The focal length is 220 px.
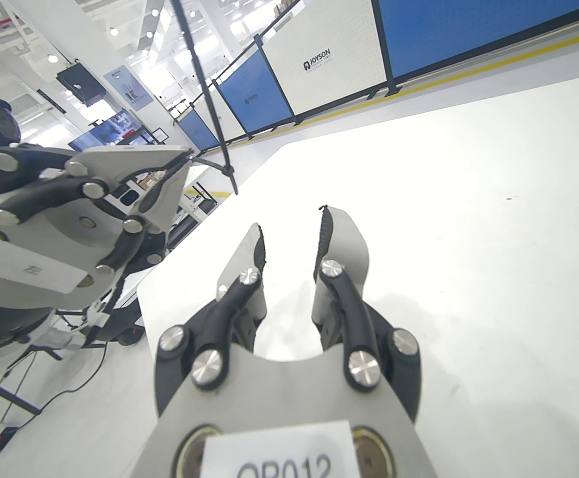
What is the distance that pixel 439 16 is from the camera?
60.91 inches

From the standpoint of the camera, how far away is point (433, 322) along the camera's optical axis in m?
0.163

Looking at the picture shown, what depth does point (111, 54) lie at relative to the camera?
381.7 centimetres

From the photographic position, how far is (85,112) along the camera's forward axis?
13.239 feet

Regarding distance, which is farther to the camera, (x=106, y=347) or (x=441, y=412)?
(x=106, y=347)

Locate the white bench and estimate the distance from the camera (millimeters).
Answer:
(429, 180), 261 millimeters

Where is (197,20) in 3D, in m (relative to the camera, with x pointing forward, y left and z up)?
(4.094, 1.941, 4.297)

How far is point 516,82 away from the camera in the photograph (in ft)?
4.150

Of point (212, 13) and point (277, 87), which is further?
point (212, 13)

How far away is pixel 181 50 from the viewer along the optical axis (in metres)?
4.599

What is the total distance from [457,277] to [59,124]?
6.435 m

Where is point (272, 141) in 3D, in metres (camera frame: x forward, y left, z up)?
(2.930, 0.272, 1.275)

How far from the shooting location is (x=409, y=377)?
0.204 feet

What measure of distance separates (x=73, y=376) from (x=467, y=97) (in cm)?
378.5

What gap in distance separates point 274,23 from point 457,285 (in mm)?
3146

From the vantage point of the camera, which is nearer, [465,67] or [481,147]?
[481,147]

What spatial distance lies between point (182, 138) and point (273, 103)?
3.013 m

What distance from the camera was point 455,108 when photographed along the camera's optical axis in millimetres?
337
